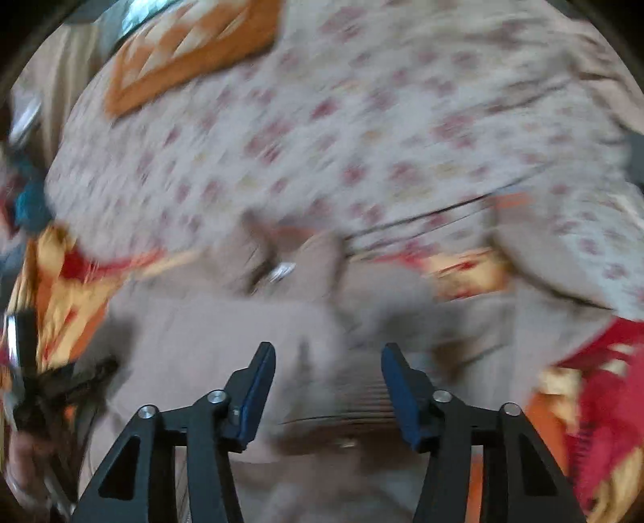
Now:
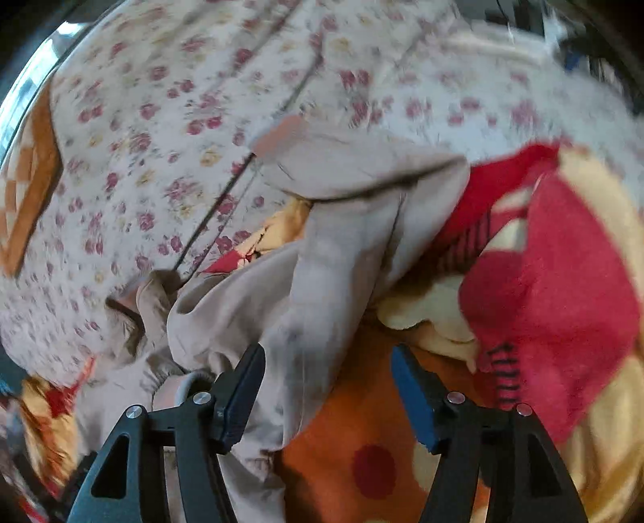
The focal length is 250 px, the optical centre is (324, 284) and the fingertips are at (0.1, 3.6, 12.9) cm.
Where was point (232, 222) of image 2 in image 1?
[433, 234]
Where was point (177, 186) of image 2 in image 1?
[403, 169]
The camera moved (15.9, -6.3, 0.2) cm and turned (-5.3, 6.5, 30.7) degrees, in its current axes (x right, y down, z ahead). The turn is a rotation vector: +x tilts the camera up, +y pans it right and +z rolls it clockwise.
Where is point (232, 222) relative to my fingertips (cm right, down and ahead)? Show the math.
In image 1: (433, 234)
Lens distortion: too large to triangulate
Estimated depth ≈ 28.4 cm
Right of the camera ≈ -11.2 cm
Down from the camera ≈ -7.6 cm
From the fingertips = (right, down, depth) - fingertips = (-11.2, -7.6, 28.4) - (0.1, 3.6, 12.9) = (-11.3, -11.2, 15.5) cm
Between the fingers? no
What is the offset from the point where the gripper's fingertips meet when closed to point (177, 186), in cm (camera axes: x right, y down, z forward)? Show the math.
In image 1: (403, 169)
Lens distortion: too large to triangulate
Estimated depth ≈ 25.0 cm
Right of the camera ≈ -18.0 cm
Down from the camera ≈ -12.1 cm
From the fingertips = (right, down, depth) - fingertips = (-18.0, -12.1, 25.0) - (0.1, 3.6, 12.9) = (-18.1, -15.7, 12.1) cm
Between the fingers? no
